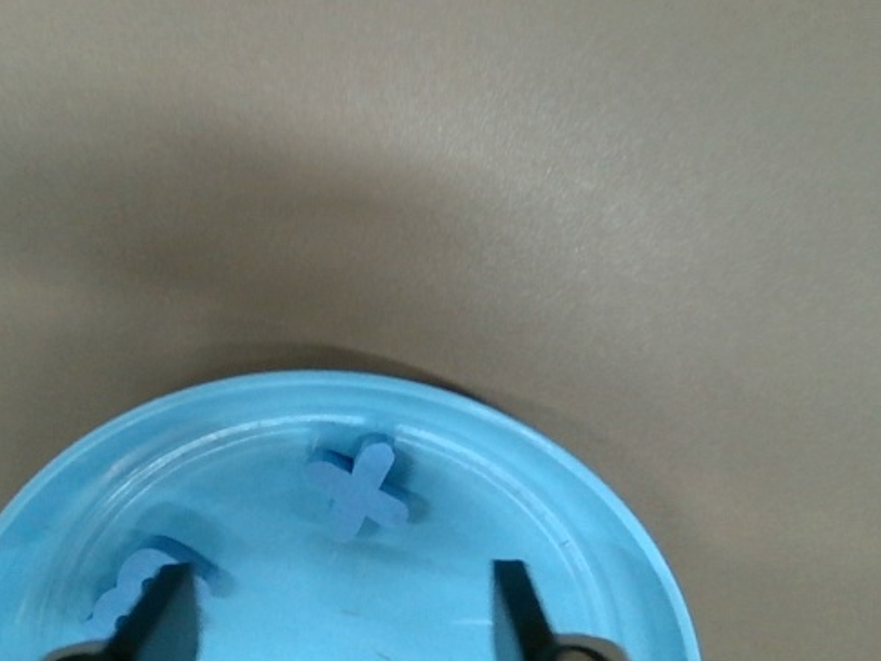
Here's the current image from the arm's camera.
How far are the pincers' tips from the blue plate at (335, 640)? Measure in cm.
4.3 centimetres.
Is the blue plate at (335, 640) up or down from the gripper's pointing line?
Down.
